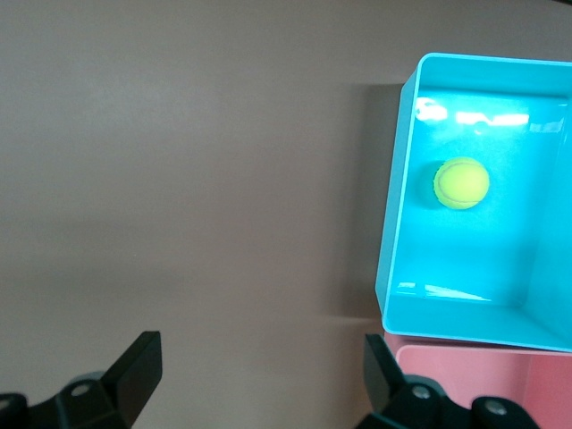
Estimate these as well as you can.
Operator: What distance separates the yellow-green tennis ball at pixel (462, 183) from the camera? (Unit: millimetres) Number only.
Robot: 415
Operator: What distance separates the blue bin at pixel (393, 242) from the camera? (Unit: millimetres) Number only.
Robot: 395
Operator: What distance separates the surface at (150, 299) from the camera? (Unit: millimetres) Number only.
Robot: 518
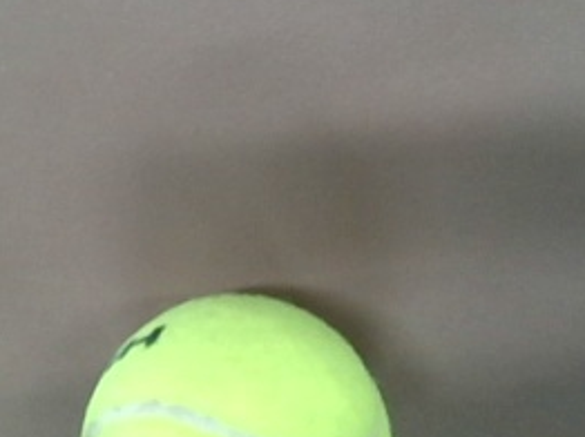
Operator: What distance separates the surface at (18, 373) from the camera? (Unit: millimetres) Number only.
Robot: 225
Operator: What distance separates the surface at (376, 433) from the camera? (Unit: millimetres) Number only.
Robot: 156
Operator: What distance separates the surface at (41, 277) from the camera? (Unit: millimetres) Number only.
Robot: 214
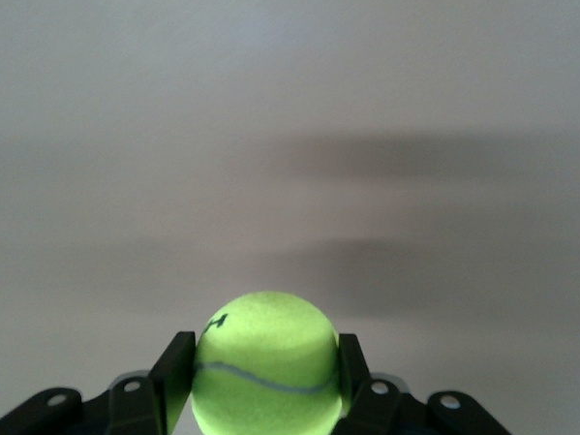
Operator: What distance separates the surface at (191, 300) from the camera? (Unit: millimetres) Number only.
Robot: 299
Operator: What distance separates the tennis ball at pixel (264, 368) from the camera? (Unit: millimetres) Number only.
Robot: 130
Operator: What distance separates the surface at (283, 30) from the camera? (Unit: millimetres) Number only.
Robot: 226
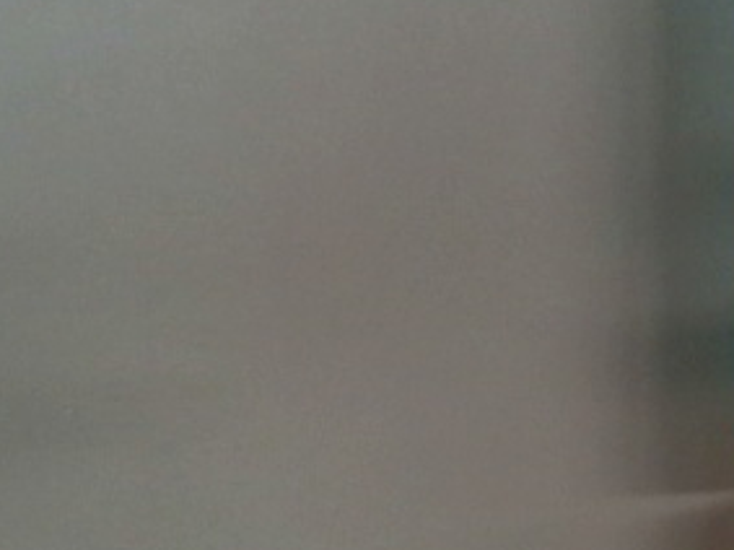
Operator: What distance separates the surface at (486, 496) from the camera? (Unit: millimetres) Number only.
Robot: 533
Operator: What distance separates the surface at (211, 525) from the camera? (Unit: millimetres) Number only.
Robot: 552
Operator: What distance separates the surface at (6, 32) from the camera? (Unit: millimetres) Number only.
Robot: 494
